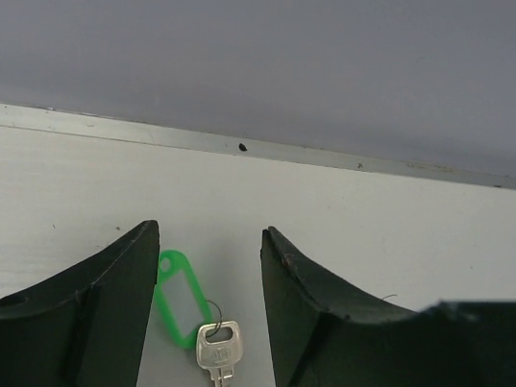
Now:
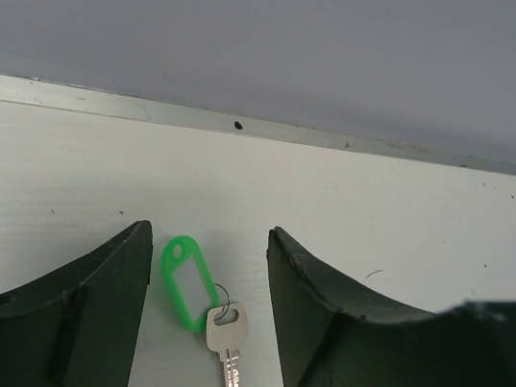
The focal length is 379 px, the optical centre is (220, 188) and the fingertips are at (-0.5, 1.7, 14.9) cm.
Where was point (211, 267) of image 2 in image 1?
[203, 283]
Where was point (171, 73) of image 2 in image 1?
[172, 99]
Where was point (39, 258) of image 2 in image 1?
[42, 269]
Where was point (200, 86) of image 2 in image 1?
[201, 110]
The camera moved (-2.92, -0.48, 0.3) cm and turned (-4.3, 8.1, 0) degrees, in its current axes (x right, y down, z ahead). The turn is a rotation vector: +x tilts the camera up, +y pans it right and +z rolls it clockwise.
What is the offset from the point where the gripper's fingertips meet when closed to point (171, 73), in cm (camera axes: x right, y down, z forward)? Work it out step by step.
Same point in image 1: (172, 99)
Lens distortion: small
Without the rotation = (172, 99) rotated by (4.3, -8.1, 0) degrees = (115, 65)
Parallax in x = 115 - 171 = -56 px
Pixels from centre = 115 - 220 = -105 px
Depth = (focal length * move right - pixels from centre * move ahead) / parallax = (379 * (-2.92) - (-105) * 0.3) / (-56) = (-1106.68 - (-31.5)) / (-56) = -1075.18 / (-56) = 19.2 cm
Right of the camera = (x - centre x) * depth / focal length = (171 - 220) * 19.2 / 379 = -2.5 cm
Down from the camera = (y - centre y) * depth / focal length = (73 - 188) * 19.2 / 379 = -5.8 cm
Offset = (right, down, depth) - fingertips = (-2.5, -5.8, 19.2) - (-0.5, 1.7, 14.9) = (-2.0, -7.5, 4.3) cm
Between the fingers? no
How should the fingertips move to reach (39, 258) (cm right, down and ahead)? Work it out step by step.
Same point in image 1: (42, 269)
Lens distortion: small
Without the rotation = (42, 269) rotated by (4.3, -8.1, 0) degrees = (-25, 245)
Parallax in x = -25 - 39 = -64 px
Pixels from centre = -25 - 220 = -245 px
Depth = (focal length * move right - pixels from centre * move ahead) / parallax = (379 * (-2.92) - (-245) * 0.3) / (-64) = (-1106.68 - (-73.5)) / (-64) = -1033.18 / (-64) = 16.1 cm
Right of the camera = (x - centre x) * depth / focal length = (39 - 220) * 16.1 / 379 = -7.7 cm
Down from the camera = (y - centre y) * depth / focal length = (258 - 188) * 16.1 / 379 = 3.0 cm
Offset = (right, down, depth) - fingertips = (-7.7, 3.0, 16.1) - (-0.5, 1.7, 14.9) = (-7.2, 1.3, 1.2) cm
Between the fingers? no
